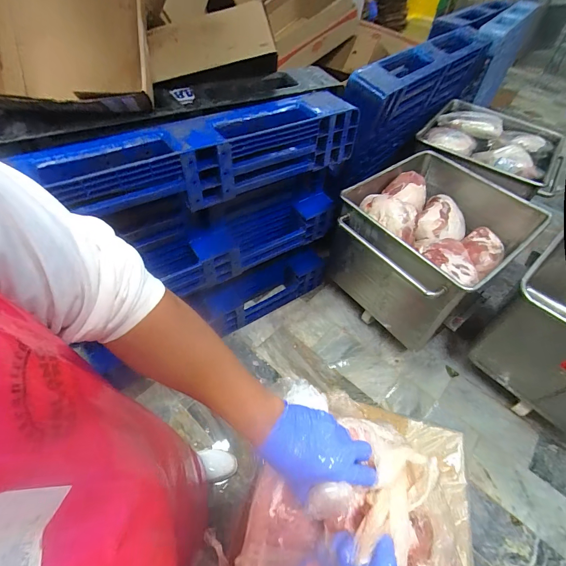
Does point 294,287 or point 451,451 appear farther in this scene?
point 294,287

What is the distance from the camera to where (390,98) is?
3.832 feet

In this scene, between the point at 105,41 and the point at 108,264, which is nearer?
the point at 108,264

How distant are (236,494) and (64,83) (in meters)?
1.658

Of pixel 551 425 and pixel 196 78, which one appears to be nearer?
pixel 196 78

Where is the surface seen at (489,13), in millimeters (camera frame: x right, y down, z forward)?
(968, -1257, 1489)

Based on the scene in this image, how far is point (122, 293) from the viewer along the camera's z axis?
11.16 inches

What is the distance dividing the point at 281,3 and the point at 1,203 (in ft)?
5.728

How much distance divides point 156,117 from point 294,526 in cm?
103.3

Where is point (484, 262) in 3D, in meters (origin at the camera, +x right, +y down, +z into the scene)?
(0.805, -0.080, 1.262)

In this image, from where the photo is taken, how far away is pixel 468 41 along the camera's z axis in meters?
1.285

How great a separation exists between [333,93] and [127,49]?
662 millimetres

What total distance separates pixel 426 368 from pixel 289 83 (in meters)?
1.317

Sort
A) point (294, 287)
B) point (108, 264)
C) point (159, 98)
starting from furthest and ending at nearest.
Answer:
1. point (294, 287)
2. point (159, 98)
3. point (108, 264)

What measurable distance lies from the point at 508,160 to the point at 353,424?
4.865 ft

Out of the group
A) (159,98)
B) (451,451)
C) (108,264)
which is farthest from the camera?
(159,98)

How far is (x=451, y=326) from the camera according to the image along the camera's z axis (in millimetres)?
1334

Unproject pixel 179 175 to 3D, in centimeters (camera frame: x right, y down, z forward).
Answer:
(-28.4, -29.5, 88.2)

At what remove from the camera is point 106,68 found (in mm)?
1105

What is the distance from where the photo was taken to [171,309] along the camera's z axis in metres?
0.337

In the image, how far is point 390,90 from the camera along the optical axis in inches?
45.05

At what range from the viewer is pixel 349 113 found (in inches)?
40.86

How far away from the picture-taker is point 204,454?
122.6 cm
